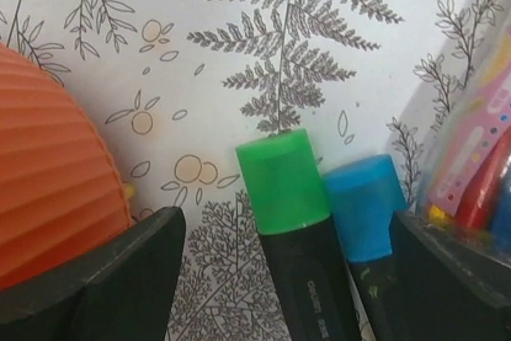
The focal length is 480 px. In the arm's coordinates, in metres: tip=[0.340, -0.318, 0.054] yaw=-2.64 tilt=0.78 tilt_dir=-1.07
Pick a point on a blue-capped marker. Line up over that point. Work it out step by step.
Blue-capped marker: pixel (365, 190)
Where the gripper would land: (287, 208)
Error right in the picture ≈ 0.026 m
Error up in the picture ≈ 0.006 m
Picture right, in the arm's axes = (cos(yaw), sin(yaw)) = (cos(-2.64), sin(-2.64)) = (-0.877, -0.481)
Picture up, in the arm's axes = (-sin(yaw), cos(yaw)) = (0.481, -0.877)
Move = error right × picture right + error up × picture up = 0.026 × (-0.877, -0.481) + 0.006 × (0.481, -0.877) = (-0.020, -0.018) m
Target = tip + move = (0.340, -0.318) + (-0.020, -0.018) = (0.320, -0.336) m
Length of the move = √((-0.020)² + (-0.018)²) = 0.027 m
Lined up before the move (within 0.02 m)? 0.027 ≥ 0.02, so no
